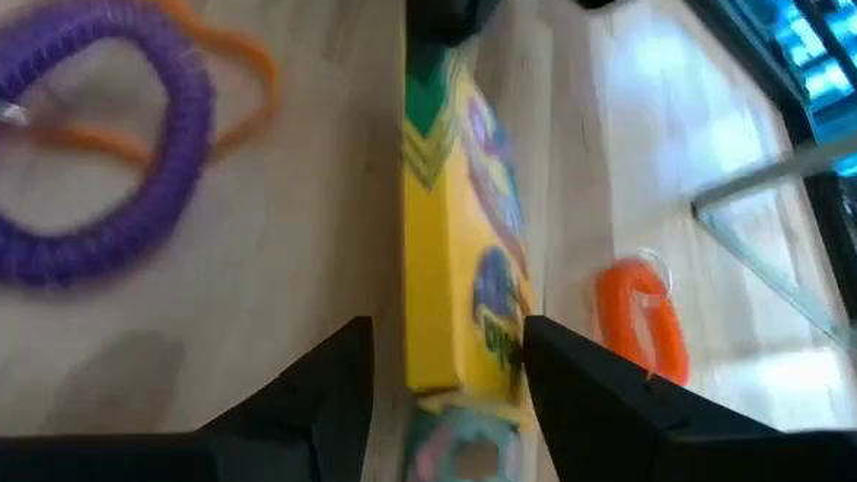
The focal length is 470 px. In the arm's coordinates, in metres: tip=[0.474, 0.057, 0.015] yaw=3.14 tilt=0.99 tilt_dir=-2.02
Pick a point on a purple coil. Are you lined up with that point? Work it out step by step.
Purple coil: pixel (22, 258)
Going straight down, the gripper lands at: (460, 328)
Error right in the image ≈ -0.083 m
Error up in the image ≈ 0.000 m
Image right, in the arm's axes = (cos(yaw), sin(yaw)) = (cos(3.14), sin(3.14)) = (-1.000, 0.002)
Image up, in the arm's axes = (-sin(yaw), cos(yaw)) = (-0.002, -1.000)
Move = error right · image right + error up · image up = -0.083 · (-1.000, 0.002) + 0.000 · (-0.002, -1.000) = (0.083, 0.000) m
Goal = tip + move = (0.474, 0.057) + (0.083, 0.000) = (0.557, 0.057) m
Distance to move = √(0.083² + 0.000²) = 0.083 m
Lined up (within 0.02 m)? 0.083 ≥ 0.02, so no
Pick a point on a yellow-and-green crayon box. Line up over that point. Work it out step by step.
Yellow-and-green crayon box: pixel (467, 273)
Going straight down, the gripper lands at: (460, 328)
Error right in the image ≈ -0.014 m
Error up in the image ≈ 0.003 m
Image right, in the arm's axes = (cos(yaw), sin(yaw)) = (cos(3.14), sin(3.14)) = (-1.000, 0.002)
Image up, in the arm's axes = (-sin(yaw), cos(yaw)) = (-0.002, -1.000)
Move = error right · image right + error up · image up = -0.014 · (-1.000, 0.002) + 0.003 · (-0.002, -1.000) = (0.014, -0.003) m
Goal = tip + move = (0.474, 0.057) + (0.014, -0.003) = (0.488, 0.054) m
Distance to move = √(0.014² + (-0.003)²) = 0.014 m
Lined up already (within 0.02 m)? 0.014 < 0.02, so yes
